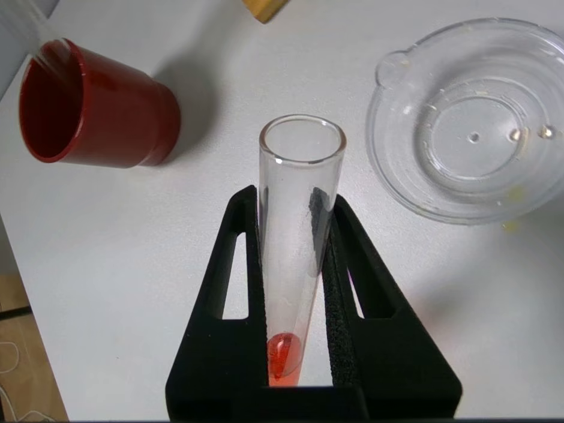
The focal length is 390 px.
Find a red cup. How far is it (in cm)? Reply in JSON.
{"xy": [108, 126], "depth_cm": 25.9}
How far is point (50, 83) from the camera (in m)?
0.283
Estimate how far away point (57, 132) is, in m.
0.292
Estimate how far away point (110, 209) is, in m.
0.367
